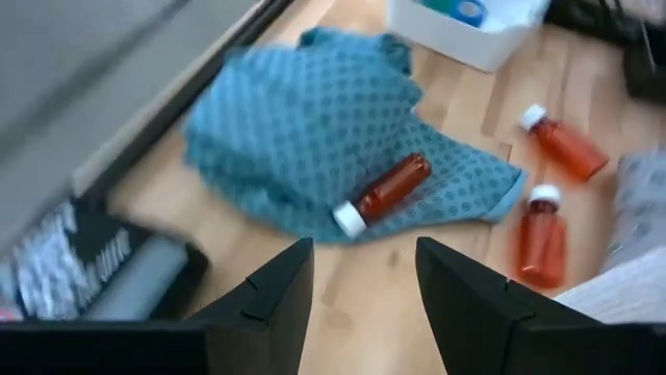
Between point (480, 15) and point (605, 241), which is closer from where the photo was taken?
point (605, 241)

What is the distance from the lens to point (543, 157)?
15.88 inches

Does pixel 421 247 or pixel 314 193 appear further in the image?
pixel 314 193

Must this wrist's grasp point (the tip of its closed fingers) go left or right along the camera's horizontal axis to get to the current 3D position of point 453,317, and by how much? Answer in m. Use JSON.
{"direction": "right", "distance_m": 0.018}

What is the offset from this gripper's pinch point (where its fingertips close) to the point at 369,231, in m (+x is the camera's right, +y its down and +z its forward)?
(0.023, 0.020, 0.216)

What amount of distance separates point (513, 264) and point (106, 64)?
5.607 ft

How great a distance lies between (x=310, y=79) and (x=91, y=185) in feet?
0.755

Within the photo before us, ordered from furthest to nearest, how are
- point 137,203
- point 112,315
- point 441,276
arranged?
point 137,203
point 112,315
point 441,276

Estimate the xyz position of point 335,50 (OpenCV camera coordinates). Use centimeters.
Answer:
(0.0, -13.4, 32.1)

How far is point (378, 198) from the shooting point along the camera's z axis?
0.316m

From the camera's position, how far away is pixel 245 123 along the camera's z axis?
29.9 cm

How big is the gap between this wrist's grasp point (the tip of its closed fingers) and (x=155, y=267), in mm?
197

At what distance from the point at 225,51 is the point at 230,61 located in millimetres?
99

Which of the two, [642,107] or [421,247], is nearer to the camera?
[421,247]

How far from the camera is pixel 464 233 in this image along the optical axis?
34.6 centimetres

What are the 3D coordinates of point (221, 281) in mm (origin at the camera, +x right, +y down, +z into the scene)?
(-104, 82, 303)

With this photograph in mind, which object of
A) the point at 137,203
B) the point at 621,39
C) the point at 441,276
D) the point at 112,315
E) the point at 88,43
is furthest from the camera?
the point at 88,43

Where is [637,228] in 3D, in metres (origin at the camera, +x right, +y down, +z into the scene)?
(0.283, 0.036, 0.313)

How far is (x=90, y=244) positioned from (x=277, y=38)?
343mm

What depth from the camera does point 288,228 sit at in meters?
0.317

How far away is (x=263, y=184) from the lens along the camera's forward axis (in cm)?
30.6

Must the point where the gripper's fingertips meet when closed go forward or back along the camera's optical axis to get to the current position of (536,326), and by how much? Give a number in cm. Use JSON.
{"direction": "back", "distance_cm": 5.5}

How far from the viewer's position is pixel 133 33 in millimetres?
1518

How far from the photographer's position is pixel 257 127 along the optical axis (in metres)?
0.299

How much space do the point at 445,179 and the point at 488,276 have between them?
28.9 centimetres

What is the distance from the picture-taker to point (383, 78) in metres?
0.312

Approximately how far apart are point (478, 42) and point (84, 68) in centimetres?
159.7
